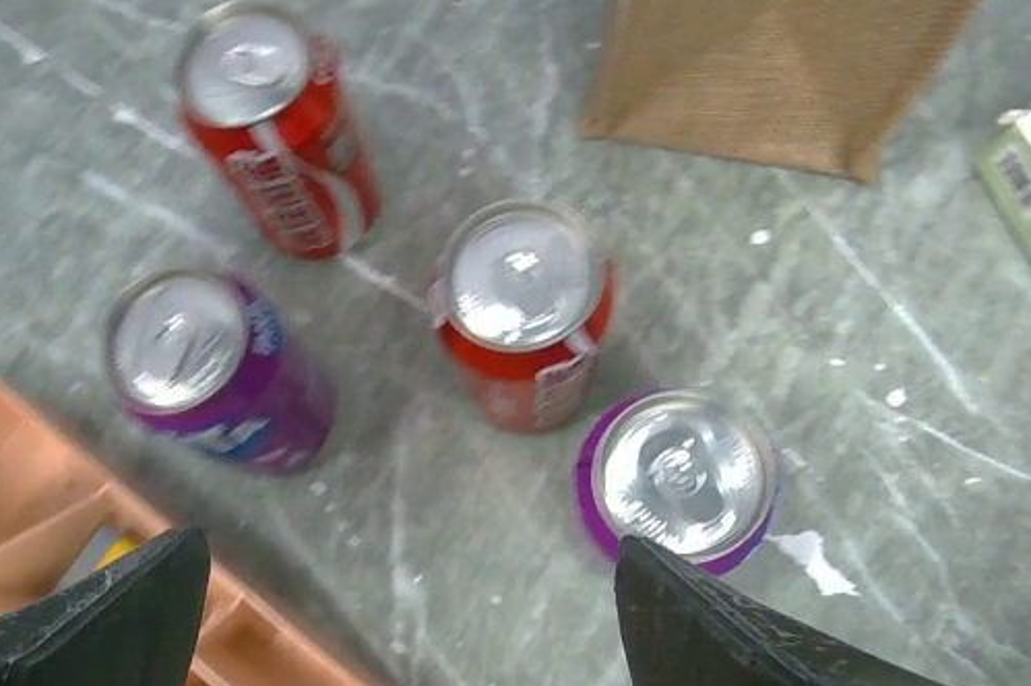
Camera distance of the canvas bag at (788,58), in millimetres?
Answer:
340 millimetres.
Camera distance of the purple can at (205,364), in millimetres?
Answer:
281 millimetres.
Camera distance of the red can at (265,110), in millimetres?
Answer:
296 millimetres.
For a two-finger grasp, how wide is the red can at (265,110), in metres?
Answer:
0.058 metres.
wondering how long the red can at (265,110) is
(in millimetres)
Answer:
113 millimetres.
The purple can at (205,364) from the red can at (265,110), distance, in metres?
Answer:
0.098 metres.
